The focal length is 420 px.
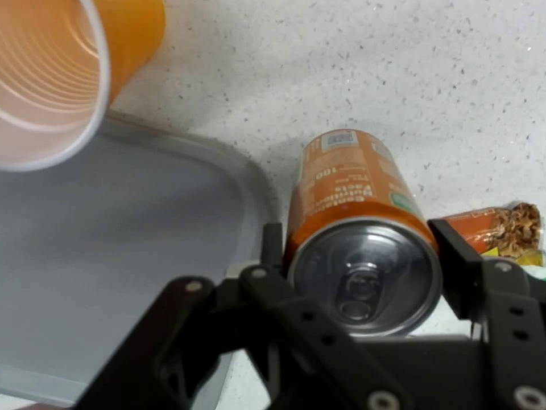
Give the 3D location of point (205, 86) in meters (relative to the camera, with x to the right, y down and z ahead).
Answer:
(-0.042, -0.073, 0.256)

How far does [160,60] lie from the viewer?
0.251m

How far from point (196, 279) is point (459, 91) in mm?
204

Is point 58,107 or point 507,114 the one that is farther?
point 507,114

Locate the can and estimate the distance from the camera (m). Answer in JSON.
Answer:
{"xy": [352, 176], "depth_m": 0.162}

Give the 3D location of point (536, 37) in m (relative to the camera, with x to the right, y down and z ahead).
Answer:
(0.147, -0.093, 0.228)

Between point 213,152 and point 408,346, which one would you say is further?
point 213,152

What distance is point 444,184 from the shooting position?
276mm

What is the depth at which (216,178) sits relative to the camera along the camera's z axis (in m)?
0.284

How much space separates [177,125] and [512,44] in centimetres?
20.5

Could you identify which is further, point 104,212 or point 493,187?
point 104,212

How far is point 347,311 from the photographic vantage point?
151mm

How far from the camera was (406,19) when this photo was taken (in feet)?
0.750

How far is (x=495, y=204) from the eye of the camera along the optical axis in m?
0.280

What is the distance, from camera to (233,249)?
0.313 metres

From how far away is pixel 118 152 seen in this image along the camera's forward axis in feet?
0.921

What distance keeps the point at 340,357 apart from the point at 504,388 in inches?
1.10

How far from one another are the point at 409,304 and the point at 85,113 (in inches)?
6.25
